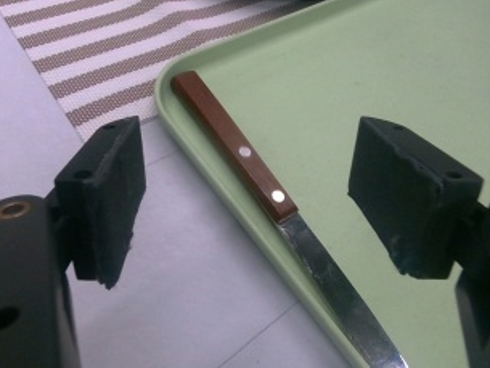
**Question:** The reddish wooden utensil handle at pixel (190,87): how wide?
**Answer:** 1.5 centimeters.

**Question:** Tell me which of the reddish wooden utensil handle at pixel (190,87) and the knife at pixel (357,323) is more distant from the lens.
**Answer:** The reddish wooden utensil handle.

